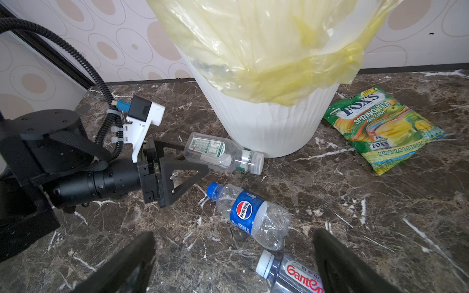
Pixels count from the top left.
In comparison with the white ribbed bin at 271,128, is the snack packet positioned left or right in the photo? right
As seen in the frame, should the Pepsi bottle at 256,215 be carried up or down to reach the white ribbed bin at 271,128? up
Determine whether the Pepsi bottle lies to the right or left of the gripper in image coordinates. right
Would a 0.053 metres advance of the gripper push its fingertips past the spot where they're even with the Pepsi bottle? no
